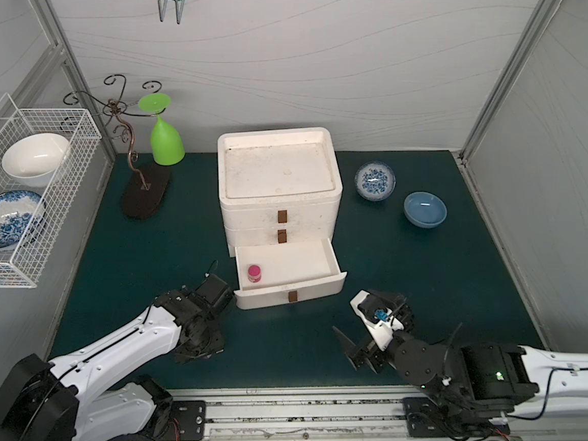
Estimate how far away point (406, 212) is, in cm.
104.8
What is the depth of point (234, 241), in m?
0.924
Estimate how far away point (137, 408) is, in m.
0.598
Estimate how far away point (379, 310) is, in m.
0.557
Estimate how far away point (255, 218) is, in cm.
84.2
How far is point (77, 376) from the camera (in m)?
0.447
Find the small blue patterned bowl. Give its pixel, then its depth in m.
(375, 181), 1.138 m
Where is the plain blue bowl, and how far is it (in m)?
(426, 210), 1.076 m
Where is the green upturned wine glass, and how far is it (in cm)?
(166, 147), 94.5 cm
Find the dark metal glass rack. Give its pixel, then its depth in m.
(139, 199), 1.101 m
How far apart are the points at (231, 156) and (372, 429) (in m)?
0.654
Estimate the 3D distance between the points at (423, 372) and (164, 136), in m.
0.750
